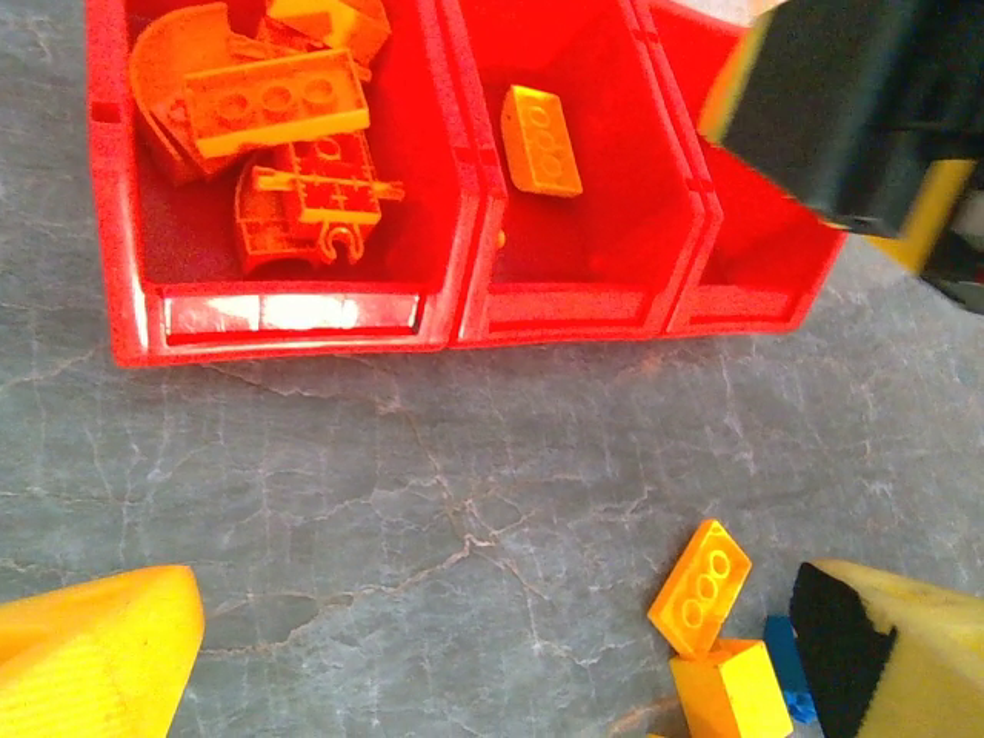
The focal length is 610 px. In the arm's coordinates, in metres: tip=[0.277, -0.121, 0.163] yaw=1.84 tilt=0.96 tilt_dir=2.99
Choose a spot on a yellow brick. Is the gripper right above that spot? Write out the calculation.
Yellow brick: pixel (729, 688)
Going straight down, the gripper lands at: (283, 608)
Gap right in the image ≈ 0.184 m
Gap up in the image ≈ -0.031 m
Image right, in the arm's axes = (cos(yaw), sin(yaw)) = (cos(1.84), sin(1.84)) = (-0.266, 0.964)
Image up, in the arm's axes = (-sin(yaw), cos(yaw)) = (-0.964, -0.266)
Move = gap right × image right + gap up × image up = 0.184 × (-0.266, 0.964) + (-0.031) × (-0.964, -0.266) = (-0.019, 0.186) m
Target = tip + move = (0.277, -0.121) + (-0.019, 0.186) = (0.258, 0.065) m
Length of the move = √((-0.019)² + 0.186²) = 0.187 m
Lined up (within 0.02 m)? 0.187 ≥ 0.02, so no
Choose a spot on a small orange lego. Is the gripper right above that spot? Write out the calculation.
Small orange lego: pixel (695, 600)
Going straight down, the gripper lands at: (283, 608)
Gap right in the image ≈ 0.190 m
Gap up in the image ≈ 0.005 m
Image right, in the arm's axes = (cos(yaw), sin(yaw)) = (cos(1.84), sin(1.84)) = (-0.266, 0.964)
Image up, in the arm's axes = (-sin(yaw), cos(yaw)) = (-0.964, -0.266)
Move = gap right × image right + gap up × image up = 0.190 × (-0.266, 0.964) + 0.005 × (-0.964, -0.266) = (-0.055, 0.182) m
Target = tip + move = (0.277, -0.121) + (-0.055, 0.182) = (0.222, 0.061) m
Length of the move = √((-0.055)² + 0.182²) = 0.190 m
Lined up (within 0.02 m)? 0.190 ≥ 0.02, so no
